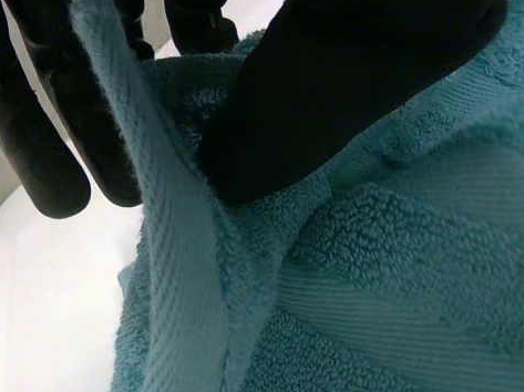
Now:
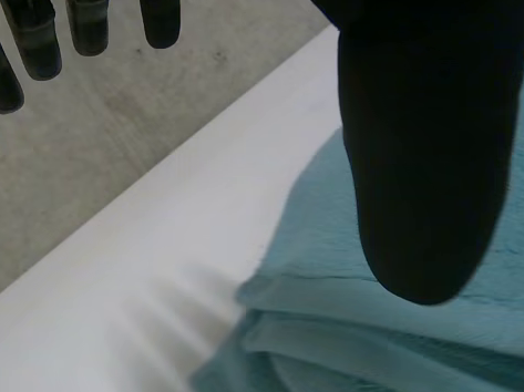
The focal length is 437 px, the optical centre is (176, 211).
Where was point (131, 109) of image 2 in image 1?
out of view
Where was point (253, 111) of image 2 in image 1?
out of view
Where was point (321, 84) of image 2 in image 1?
out of view
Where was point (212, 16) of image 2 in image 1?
out of view
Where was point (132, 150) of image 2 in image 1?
out of view
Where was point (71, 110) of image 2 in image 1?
out of view
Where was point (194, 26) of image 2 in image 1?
out of view
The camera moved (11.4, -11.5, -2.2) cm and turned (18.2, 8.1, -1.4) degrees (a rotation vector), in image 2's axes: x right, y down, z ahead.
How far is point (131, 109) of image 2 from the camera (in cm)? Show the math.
In image 1: out of view, so can't triangulate
Estimated depth ≈ 65.3 cm
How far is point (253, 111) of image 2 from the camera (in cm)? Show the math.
In image 1: out of view, so can't triangulate
Estimated depth ≈ 64.3 cm
